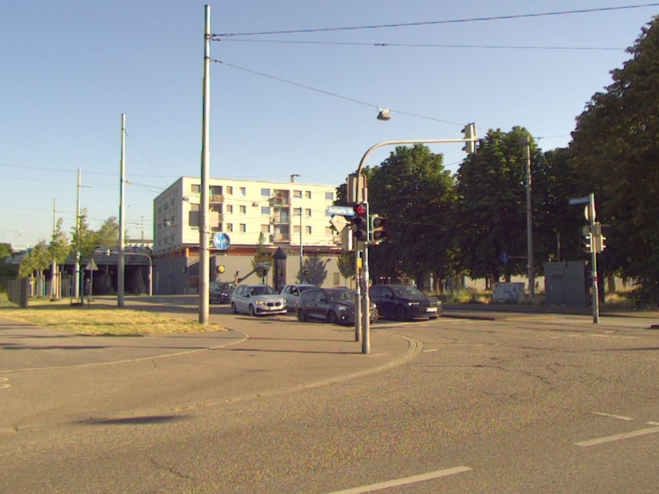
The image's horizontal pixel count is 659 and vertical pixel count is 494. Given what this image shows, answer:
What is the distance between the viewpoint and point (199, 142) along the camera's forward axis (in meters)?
21.2

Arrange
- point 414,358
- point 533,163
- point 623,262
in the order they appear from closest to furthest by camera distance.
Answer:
point 414,358 < point 623,262 < point 533,163

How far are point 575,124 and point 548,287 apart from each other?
10046mm

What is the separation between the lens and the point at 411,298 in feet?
80.5

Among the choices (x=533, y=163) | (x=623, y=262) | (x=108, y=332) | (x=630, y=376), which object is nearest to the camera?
(x=630, y=376)

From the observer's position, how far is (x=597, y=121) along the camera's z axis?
108 feet

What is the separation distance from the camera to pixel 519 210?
157ft

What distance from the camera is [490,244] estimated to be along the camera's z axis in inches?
1962

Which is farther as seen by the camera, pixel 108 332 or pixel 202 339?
pixel 108 332

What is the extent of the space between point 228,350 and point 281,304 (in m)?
18.4

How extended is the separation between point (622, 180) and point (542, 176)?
52.1ft

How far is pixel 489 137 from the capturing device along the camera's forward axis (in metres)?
52.0

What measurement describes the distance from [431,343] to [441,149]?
4377cm

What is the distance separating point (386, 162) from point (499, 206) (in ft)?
38.7

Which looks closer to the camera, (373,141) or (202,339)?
(202,339)

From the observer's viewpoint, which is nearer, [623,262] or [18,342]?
[18,342]

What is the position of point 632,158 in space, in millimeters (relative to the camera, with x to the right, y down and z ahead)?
(15820, -4428, 32303)

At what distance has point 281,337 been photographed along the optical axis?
15416 millimetres

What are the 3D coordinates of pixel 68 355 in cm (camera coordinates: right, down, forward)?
(-506, 203, 1218)

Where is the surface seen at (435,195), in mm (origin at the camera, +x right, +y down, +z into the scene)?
(9332, -4345, 54346)

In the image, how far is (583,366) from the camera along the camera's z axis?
10140 mm

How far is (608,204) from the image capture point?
3428cm

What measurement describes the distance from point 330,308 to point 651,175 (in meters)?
18.4
